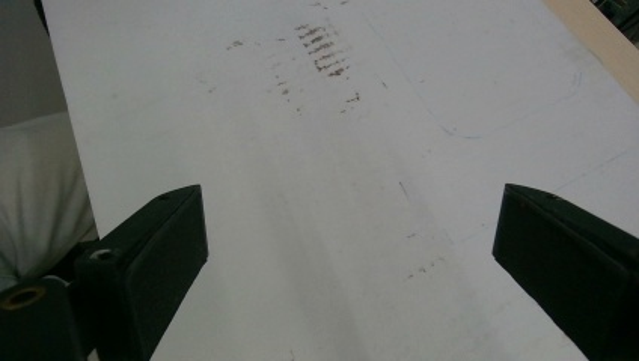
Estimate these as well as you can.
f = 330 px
**What distance separates the spot at (269,160) from the spot at (261,63)? In mm, please.**
About 103 mm.

**Please report the distance between the lens and the spot at (269,160). In mm, please.**
283 mm or so.

**Give me the depth of the spot at (555,206). In mm, please.**
The camera is 78 mm from the spot at (555,206).

**The spot at (376,197) and the spot at (261,63): how much farther off is the second one? In mm, please.**
About 42 mm.

